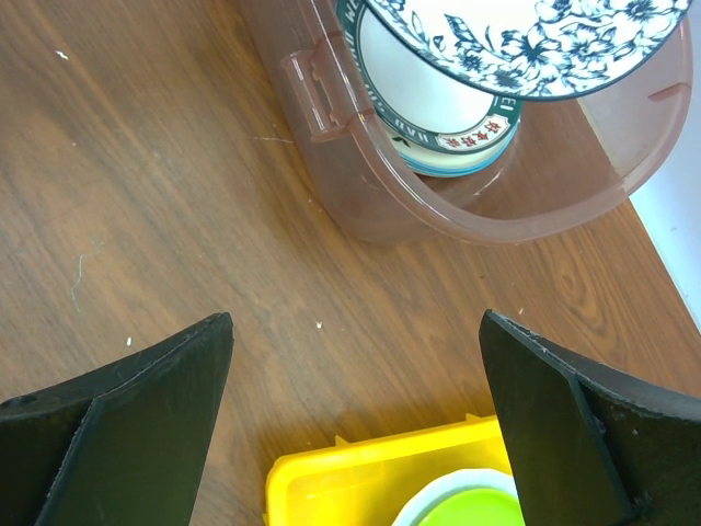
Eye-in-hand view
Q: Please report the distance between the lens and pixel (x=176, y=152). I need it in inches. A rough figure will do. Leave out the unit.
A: 13
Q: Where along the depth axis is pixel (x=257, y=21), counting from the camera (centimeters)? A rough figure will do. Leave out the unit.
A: 32
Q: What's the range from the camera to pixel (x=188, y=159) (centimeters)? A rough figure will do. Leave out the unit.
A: 33
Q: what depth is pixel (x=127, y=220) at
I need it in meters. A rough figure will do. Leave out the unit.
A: 0.31
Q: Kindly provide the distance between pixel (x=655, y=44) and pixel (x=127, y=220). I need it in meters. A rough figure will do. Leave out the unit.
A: 0.34
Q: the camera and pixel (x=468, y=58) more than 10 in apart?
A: No
